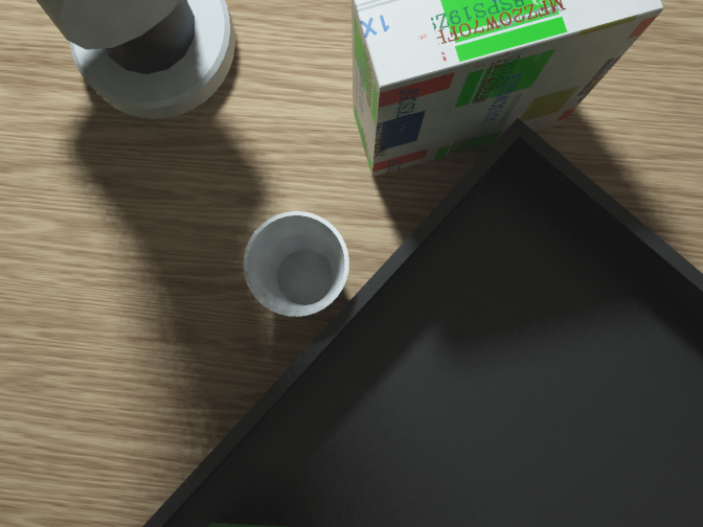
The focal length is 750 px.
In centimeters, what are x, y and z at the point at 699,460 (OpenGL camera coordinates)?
(27.3, -15.5, -60.4)

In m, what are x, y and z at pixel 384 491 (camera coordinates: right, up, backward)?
(0.026, -0.183, -0.602)

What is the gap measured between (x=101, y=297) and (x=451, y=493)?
1.080 feet

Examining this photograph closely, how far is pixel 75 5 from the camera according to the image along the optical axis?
17.13 inches

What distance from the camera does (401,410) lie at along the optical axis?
0.610 m

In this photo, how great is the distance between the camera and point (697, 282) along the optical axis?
1.800ft

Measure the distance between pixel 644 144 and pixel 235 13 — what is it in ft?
1.203

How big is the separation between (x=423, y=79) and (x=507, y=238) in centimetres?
23.0

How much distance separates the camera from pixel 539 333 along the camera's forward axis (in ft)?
2.023

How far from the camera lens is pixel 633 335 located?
2.021 feet

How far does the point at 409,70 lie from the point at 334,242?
0.532 ft

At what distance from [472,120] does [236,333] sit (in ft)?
0.834

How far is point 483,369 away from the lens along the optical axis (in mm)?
613

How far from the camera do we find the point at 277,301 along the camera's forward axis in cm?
56.6

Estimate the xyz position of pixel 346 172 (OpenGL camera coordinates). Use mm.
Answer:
(-4, 78, -637)

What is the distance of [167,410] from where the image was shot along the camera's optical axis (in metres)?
0.613

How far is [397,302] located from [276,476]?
0.171 meters

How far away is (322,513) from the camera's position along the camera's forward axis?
1.969ft
